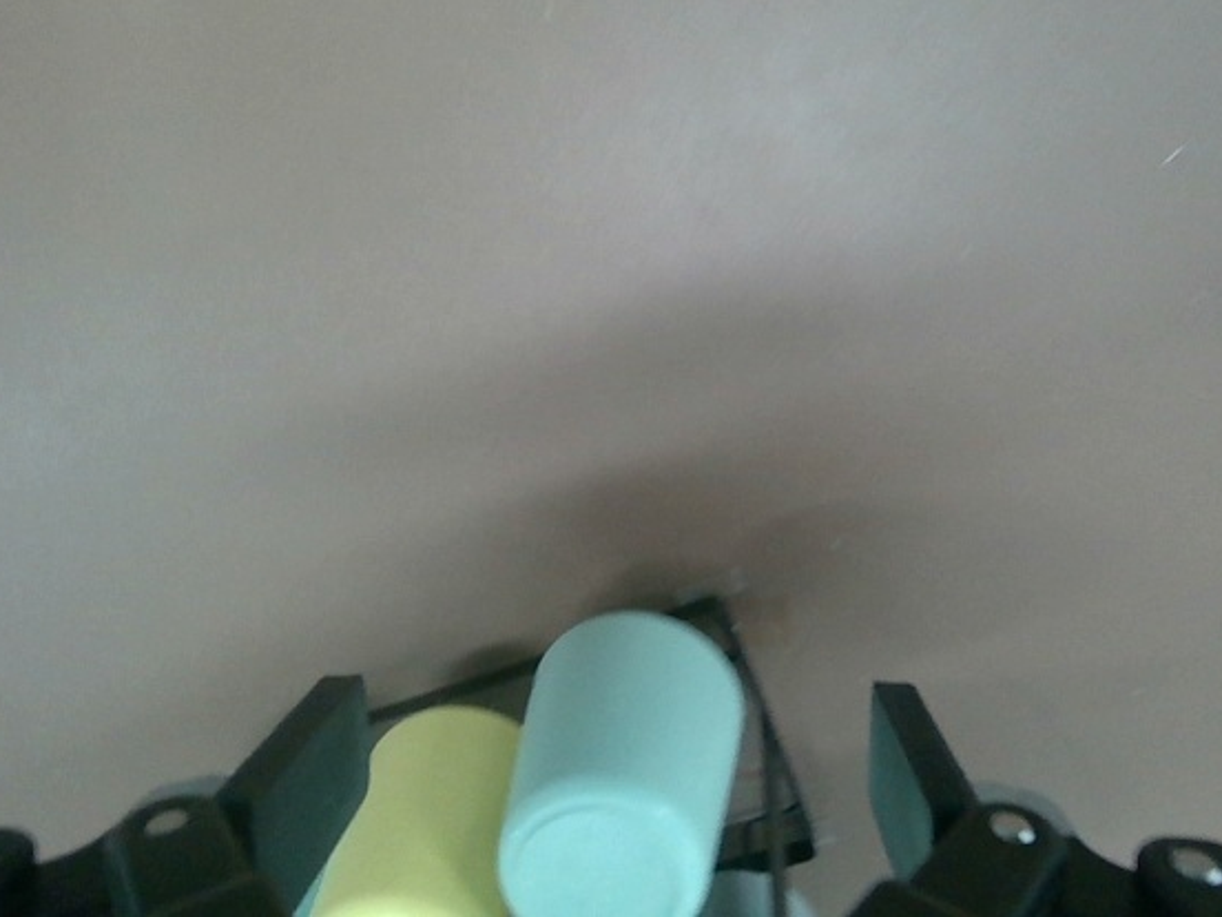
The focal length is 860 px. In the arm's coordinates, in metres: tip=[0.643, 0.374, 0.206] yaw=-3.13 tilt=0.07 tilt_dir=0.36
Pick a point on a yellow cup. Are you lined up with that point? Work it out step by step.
Yellow cup: pixel (415, 856)
Spot straight below the gripper: (684, 459)
Gap right in the image ~ -0.074 m
Gap up in the image ~ -0.090 m
Image right, in the arm's axes = (cos(yaw), sin(yaw)) = (cos(-3.13), sin(-3.13)) = (-1.000, -0.012)
Image up, in the arm's axes = (-sin(yaw), cos(yaw)) = (0.012, -1.000)
Move = gap right * image right + gap up * image up = -0.074 * (-1.000, -0.012) + (-0.090) * (0.012, -1.000) = (0.073, 0.091) m
New position = tip + move = (0.643, 0.374) + (0.073, 0.091) = (0.716, 0.465) m
Length of the move = sqrt(0.073**2 + 0.091**2) = 0.117 m
Lined up (within 0.02 m)? 0.117 >= 0.02, so no
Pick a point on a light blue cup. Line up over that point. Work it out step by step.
Light blue cup: pixel (625, 763)
Spot straight below the gripper: (684, 459)
Gap right in the image ~ -0.009 m
Gap up in the image ~ -0.051 m
Image right, in the arm's axes = (cos(yaw), sin(yaw)) = (cos(-3.13), sin(-3.13)) = (-1.000, -0.012)
Image up, in the arm's axes = (-sin(yaw), cos(yaw)) = (0.012, -1.000)
Move = gap right * image right + gap up * image up = -0.009 * (-1.000, -0.012) + (-0.051) * (0.012, -1.000) = (0.008, 0.051) m
New position = tip + move = (0.643, 0.374) + (0.008, 0.051) = (0.651, 0.425) m
Length of the move = sqrt(0.008**2 + 0.051**2) = 0.052 m
Lined up before the move (within 0.02 m)? 0.052 >= 0.02, so no
